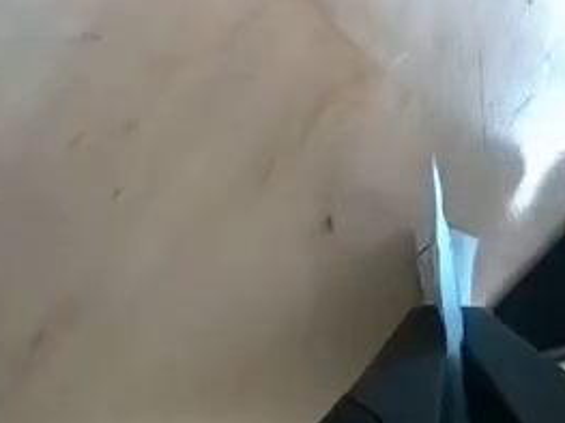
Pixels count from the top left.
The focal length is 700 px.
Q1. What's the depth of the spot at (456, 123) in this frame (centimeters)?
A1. approx. 13.6 cm

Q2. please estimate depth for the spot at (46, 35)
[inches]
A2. approx. 3.6 in

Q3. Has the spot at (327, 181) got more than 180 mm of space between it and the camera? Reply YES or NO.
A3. NO

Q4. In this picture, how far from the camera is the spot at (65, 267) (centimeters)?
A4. approx. 9.2 cm

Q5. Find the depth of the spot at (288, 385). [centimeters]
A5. approx. 11.2 cm

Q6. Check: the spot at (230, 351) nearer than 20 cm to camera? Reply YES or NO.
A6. YES

